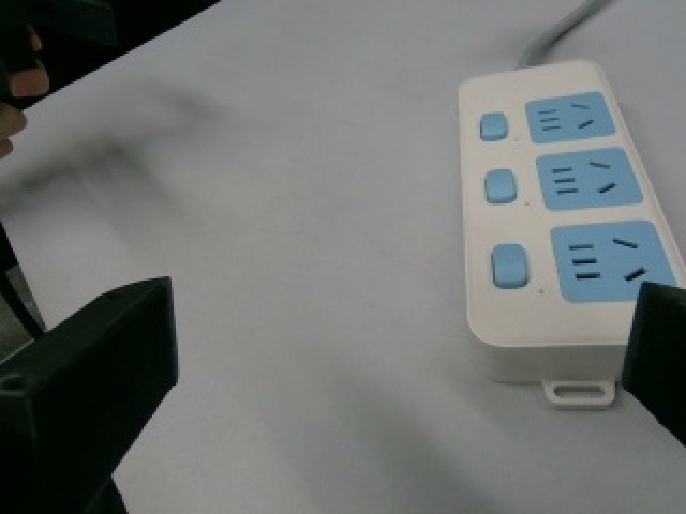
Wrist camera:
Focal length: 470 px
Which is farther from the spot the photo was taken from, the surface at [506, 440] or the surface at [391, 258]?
the surface at [391, 258]
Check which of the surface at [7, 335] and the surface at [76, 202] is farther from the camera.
the surface at [7, 335]
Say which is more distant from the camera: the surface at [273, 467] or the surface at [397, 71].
the surface at [397, 71]
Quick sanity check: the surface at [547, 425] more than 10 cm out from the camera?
yep
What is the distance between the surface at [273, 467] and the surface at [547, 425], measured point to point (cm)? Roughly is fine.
approximately 10 cm
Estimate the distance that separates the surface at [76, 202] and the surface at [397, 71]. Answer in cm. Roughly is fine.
approximately 25 cm
